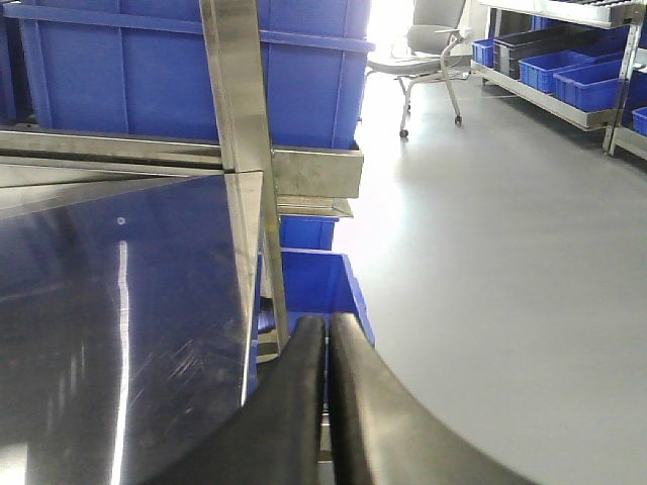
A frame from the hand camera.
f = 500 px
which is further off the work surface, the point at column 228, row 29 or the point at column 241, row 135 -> The point at column 228, row 29
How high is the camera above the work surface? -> 23.6 cm
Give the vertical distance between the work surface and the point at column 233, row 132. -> 5.5 cm
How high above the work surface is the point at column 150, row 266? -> 0.0 cm
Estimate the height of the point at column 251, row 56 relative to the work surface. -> 14.7 cm
